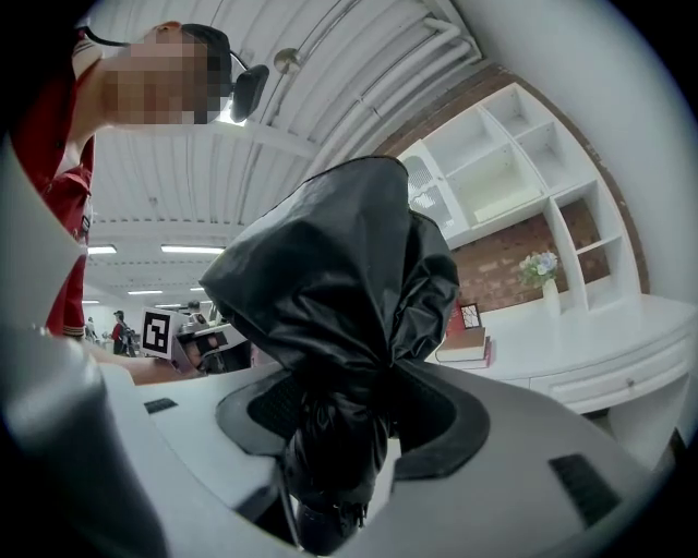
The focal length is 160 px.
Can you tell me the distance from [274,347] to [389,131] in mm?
1936

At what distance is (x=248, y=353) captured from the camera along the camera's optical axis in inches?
8.75

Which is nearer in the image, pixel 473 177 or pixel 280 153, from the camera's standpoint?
pixel 473 177

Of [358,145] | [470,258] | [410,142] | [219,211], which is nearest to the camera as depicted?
[470,258]

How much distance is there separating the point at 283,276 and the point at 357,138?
177.9 cm

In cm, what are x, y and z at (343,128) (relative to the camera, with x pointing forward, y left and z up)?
(116.6, 7.1, 133.7)

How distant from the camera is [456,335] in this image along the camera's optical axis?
0.604m

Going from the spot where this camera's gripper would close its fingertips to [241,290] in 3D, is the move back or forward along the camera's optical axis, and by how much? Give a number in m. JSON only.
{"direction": "back", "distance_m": 0.031}

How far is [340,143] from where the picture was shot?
134.7 cm

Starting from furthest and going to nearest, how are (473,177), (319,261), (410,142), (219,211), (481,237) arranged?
(219,211), (410,142), (481,237), (473,177), (319,261)

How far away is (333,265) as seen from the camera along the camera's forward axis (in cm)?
8.1

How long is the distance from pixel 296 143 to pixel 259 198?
1197 millimetres

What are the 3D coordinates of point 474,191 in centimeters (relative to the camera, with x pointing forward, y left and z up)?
(77.8, -73.5, 51.9)

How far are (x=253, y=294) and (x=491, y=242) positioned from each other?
1186mm

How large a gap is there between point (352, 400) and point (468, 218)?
2.944 ft

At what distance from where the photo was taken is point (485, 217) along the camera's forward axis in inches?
23.97

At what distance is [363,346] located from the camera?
0.084 meters

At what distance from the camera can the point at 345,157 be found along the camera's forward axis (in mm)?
1481

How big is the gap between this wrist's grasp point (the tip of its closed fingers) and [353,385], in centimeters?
2.4

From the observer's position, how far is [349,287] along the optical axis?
82 mm

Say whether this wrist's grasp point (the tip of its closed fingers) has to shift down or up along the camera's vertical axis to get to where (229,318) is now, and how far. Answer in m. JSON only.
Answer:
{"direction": "up", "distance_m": 0.030}

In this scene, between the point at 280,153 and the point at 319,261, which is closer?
the point at 319,261

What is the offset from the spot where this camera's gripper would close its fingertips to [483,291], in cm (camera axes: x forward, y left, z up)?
(75.7, -83.0, -2.8)

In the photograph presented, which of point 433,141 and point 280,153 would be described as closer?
point 433,141

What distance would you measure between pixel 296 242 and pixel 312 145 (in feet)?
6.971

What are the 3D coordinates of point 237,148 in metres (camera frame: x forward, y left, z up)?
(1.343, 1.271, 1.453)

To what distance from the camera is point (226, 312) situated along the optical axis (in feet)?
0.256
